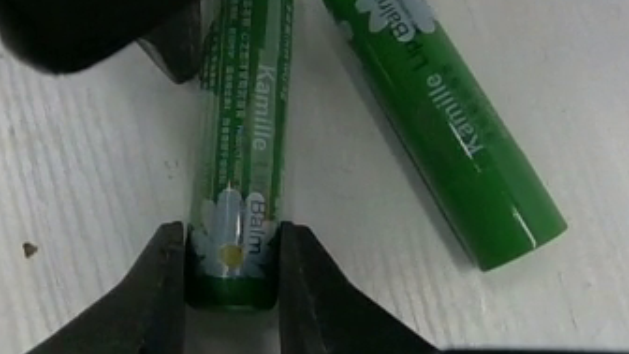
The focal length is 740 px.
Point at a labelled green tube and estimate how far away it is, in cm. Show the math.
Location: (500, 210)
Opposite edges: (397, 132), (477, 84)
Size in pixels = sqrt((477 - 397)**2 + (132 - 84)**2) = 93 px
Physical size ~ 1.8 cm
Depth = focal length * physical size / size in pixels = 740 * 1.8 / 93 = 14.3 cm
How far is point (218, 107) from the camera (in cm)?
14.4
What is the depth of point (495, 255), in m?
0.137
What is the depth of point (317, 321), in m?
0.098
